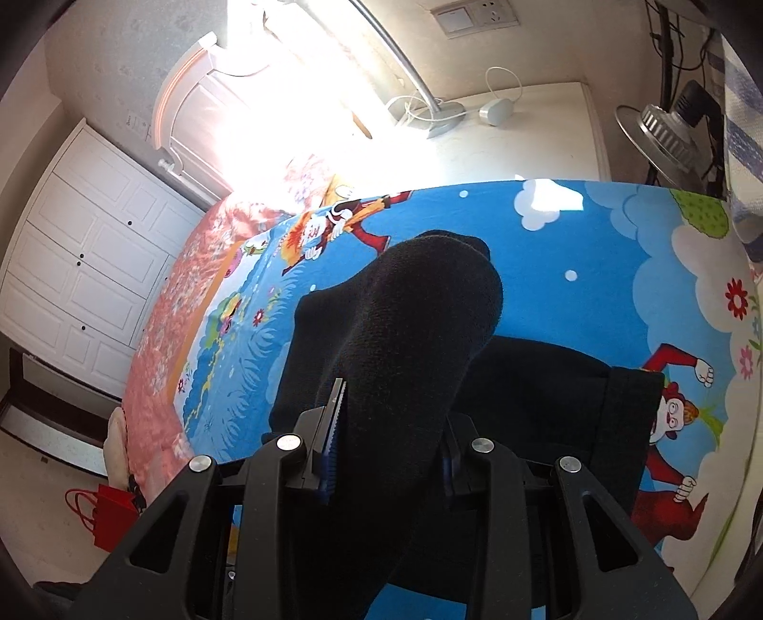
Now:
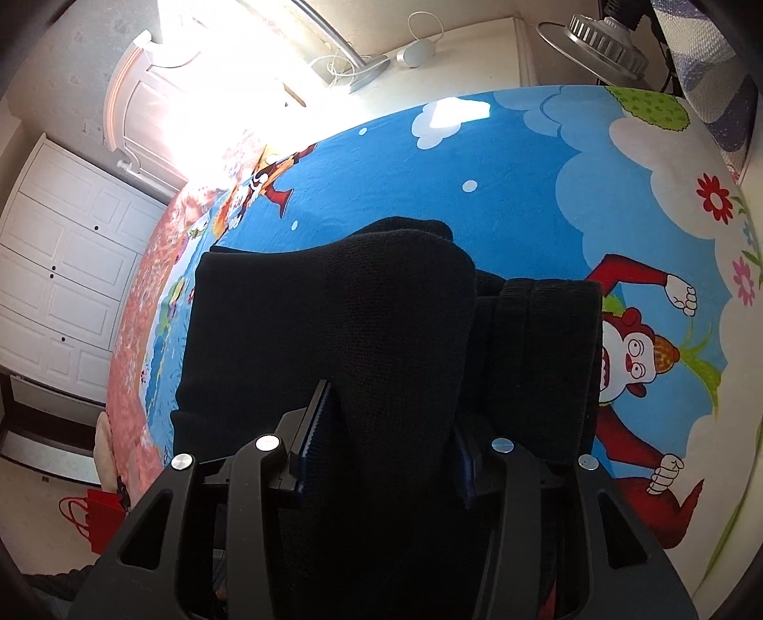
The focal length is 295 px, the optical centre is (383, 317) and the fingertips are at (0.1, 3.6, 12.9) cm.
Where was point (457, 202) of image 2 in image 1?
[560, 289]
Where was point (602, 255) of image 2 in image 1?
[658, 344]
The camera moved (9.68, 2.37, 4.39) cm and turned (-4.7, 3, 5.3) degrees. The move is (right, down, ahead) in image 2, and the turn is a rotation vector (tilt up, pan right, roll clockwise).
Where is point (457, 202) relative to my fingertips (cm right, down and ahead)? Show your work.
In image 1: (560, 289)
Lens distortion: too large to triangulate
Depth: about 20.4 cm
Right of the camera: about 5.5 cm
Down from the camera: about -8.6 cm
From the fingertips = (right, down, depth) - fingertips = (5.5, -8.6, 20.4) - (0.1, 3.6, 12.9) = (5.4, -12.2, 7.5) cm
Would the fingertips close on that exact spot? no
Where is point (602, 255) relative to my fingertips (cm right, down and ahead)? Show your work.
In image 1: (658, 344)
Lens distortion: too large to triangulate
Depth: about 13.5 cm
Right of the camera: about 12.8 cm
Down from the camera: about -3.6 cm
From the fingertips = (right, down, depth) - fingertips = (12.8, -3.6, 13.5) - (0.1, 3.6, 12.9) = (12.7, -7.2, 0.6) cm
Would the fingertips close on that exact spot? no
